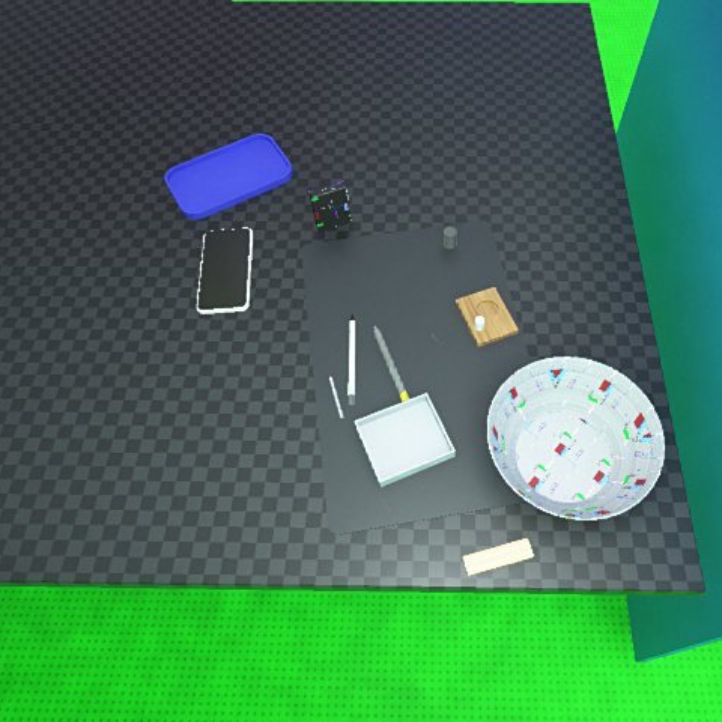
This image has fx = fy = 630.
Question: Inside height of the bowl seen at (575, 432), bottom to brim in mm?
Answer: 73 millimeters.

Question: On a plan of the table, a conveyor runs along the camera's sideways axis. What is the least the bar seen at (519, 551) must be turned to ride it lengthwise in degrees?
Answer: 13 degrees.

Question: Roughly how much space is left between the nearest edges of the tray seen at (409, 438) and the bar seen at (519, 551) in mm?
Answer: 116 millimeters.

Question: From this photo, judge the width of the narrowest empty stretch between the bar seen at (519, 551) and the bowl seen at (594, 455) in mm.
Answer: 45 millimeters.

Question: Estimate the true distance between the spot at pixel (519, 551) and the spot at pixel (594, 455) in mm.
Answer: 156 millimeters.

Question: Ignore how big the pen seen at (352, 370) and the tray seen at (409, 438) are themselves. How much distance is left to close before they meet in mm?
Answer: 29 millimeters.

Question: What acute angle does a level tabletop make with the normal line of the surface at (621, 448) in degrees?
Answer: 34 degrees.

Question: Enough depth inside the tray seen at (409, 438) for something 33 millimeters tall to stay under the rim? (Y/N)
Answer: N.

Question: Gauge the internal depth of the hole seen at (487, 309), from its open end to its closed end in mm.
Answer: 4 millimeters.

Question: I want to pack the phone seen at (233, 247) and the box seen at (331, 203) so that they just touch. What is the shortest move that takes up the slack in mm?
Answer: 97 millimeters.

